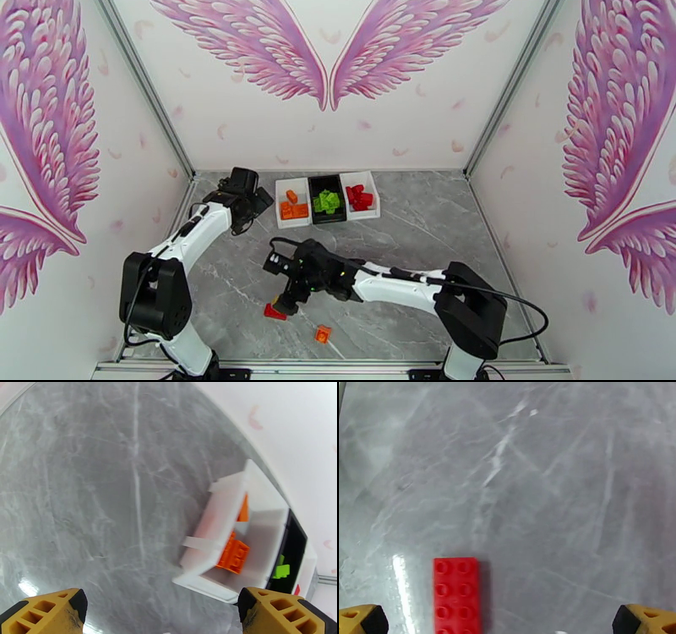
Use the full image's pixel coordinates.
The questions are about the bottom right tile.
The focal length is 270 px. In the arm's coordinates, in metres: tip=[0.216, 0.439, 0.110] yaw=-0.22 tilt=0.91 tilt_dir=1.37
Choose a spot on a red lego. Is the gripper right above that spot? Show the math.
Red lego: at (456, 601)
Going straight down, the gripper lands at: (504, 616)
Offset right in the picture ~ -0.032 m
Offset up in the picture ~ 0.011 m
Picture right, in the arm's axes = (cos(yaw), sin(yaw)) = (cos(-0.22), sin(-0.22)) = (0.976, -0.218)
Picture up, in the arm's axes = (-sin(yaw), cos(yaw)) = (0.218, 0.976)
Move = offset right * picture right + offset up * picture up = -0.032 * (0.976, -0.218) + 0.011 * (0.218, 0.976) = (-0.029, 0.018) m
New position = tip + move = (0.216, 0.439) + (-0.029, 0.018) = (0.187, 0.457) m
Distance to move = sqrt((-0.029)**2 + 0.018**2) = 0.034 m
Lined up (within 0.02 m)? 0.034 >= 0.02, so no
